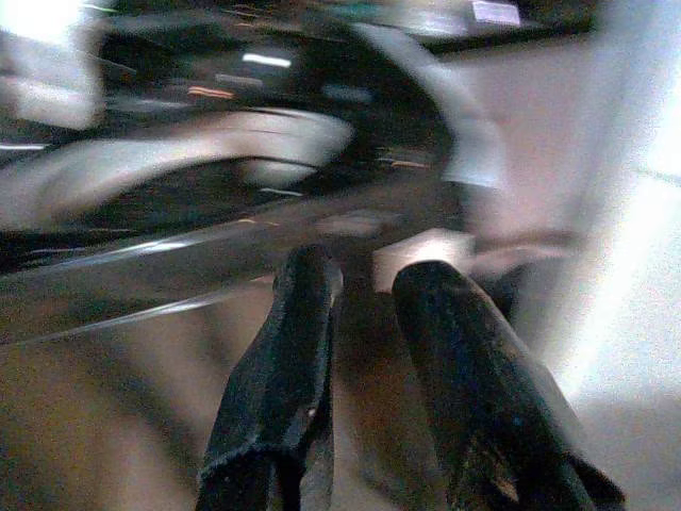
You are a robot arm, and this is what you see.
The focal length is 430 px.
The surface at (436, 324) is at a depth of 73 mm.
The segment joining the surface at (300, 339) and the surface at (284, 311) has a length of 7 mm.
The surface at (463, 357) appears at a camera distance of 64 mm.
